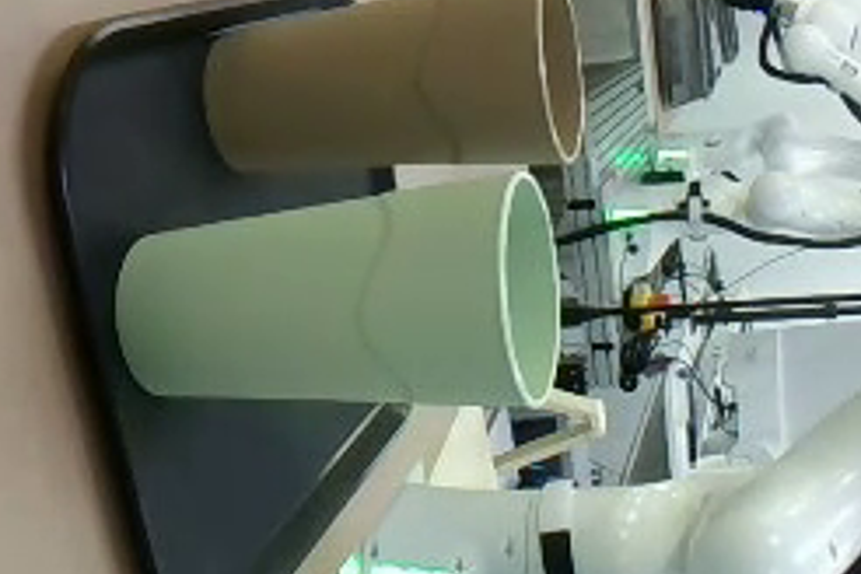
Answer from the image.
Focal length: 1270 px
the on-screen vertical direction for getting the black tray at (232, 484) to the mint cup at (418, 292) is up
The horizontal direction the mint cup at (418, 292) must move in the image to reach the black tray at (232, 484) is left.
